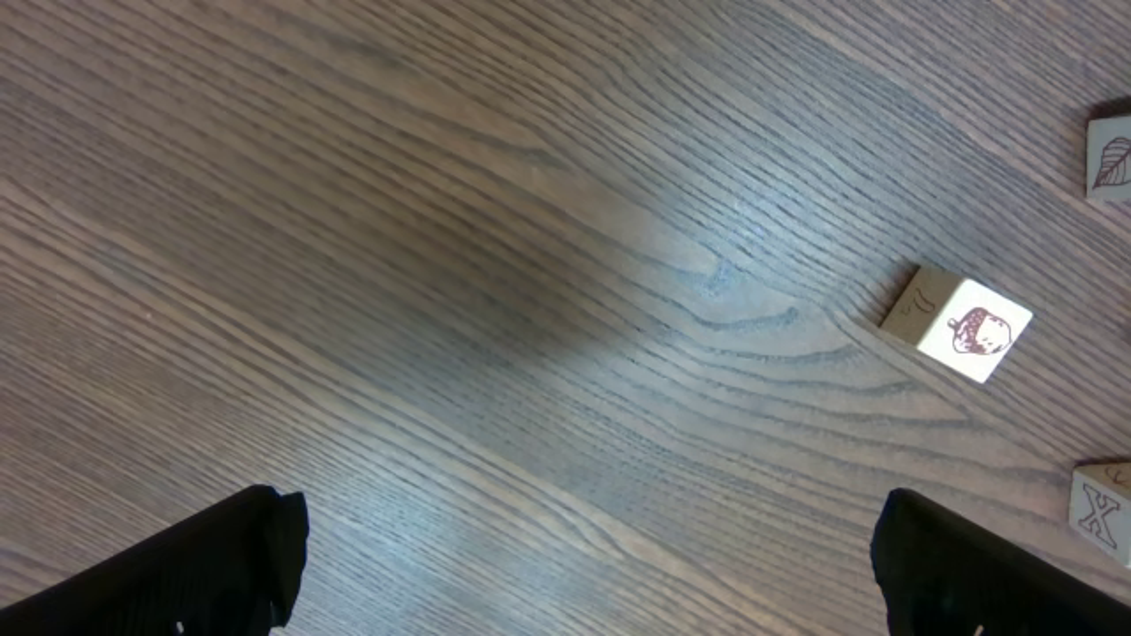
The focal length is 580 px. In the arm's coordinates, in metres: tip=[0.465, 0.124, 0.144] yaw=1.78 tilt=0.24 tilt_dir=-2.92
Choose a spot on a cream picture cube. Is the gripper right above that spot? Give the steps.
Cream picture cube: pixel (1101, 483)
Going straight down, the gripper lands at: (566, 325)
Gap right in the picture ≈ 0.224 m
Gap up in the picture ≈ -0.062 m
Picture right, in the arm's axes = (cos(yaw), sin(yaw)) = (cos(1.78), sin(1.78)) = (-0.208, 0.978)
Picture up, in the arm's axes = (-sin(yaw), cos(yaw)) = (-0.978, -0.208)
Move = gap right × picture right + gap up × picture up = 0.224 × (-0.208, 0.978) + (-0.062) × (-0.978, -0.208) = (0.014, 0.232) m
Target = tip + move = (0.465, 0.124) + (0.014, 0.232) = (0.479, 0.356) m
Length of the move = √(0.014² + 0.232²) = 0.232 m
Lined up (within 0.02 m)? 0.232 ≥ 0.02, so no
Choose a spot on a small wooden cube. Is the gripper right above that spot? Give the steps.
Small wooden cube: pixel (960, 320)
Going straight down, the gripper lands at: (566, 325)
Gap right in the picture ≈ 0.142 m
Gap up in the picture ≈ 0.011 m
Picture right, in the arm's axes = (cos(yaw), sin(yaw)) = (cos(1.78), sin(1.78)) = (-0.208, 0.978)
Picture up, in the arm's axes = (-sin(yaw), cos(yaw)) = (-0.978, -0.208)
Move = gap right × picture right + gap up × picture up = 0.142 × (-0.208, 0.978) + 0.011 × (-0.978, -0.208) = (-0.040, 0.137) m
Target = tip + move = (0.465, 0.124) + (-0.040, 0.137) = (0.425, 0.261) m
Length of the move = √((-0.040)² + 0.137²) = 0.143 m
Lined up (within 0.02 m)? 0.143 ≥ 0.02, so no
